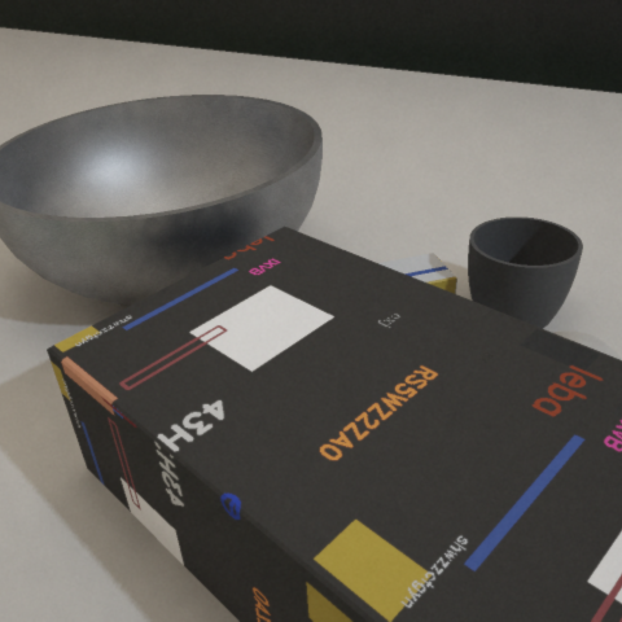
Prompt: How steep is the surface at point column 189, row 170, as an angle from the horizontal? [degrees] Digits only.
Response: 53

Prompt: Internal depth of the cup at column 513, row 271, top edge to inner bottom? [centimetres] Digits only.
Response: 3

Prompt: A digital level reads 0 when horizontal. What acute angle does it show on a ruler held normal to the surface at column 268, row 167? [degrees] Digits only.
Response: 27

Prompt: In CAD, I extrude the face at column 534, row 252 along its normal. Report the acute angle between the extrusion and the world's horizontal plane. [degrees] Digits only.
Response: 7

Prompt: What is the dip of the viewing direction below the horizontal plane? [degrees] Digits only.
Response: 34

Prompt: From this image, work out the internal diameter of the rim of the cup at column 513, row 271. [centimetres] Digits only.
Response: 4

